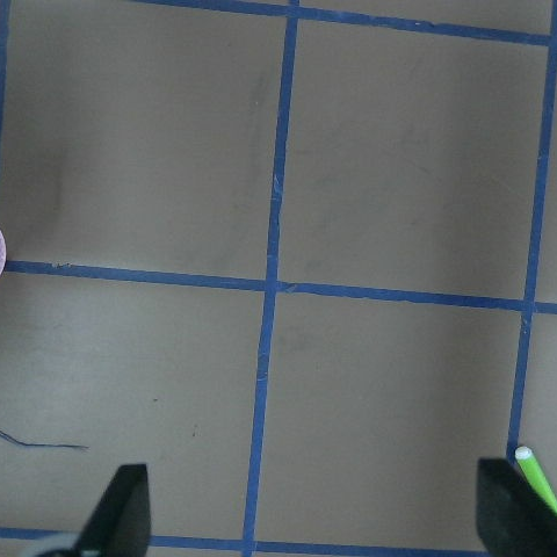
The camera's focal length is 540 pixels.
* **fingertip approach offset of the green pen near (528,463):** 32.1 centimeters.
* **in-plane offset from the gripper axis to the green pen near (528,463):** Right 22.5 centimeters, then down 14.9 centimeters.
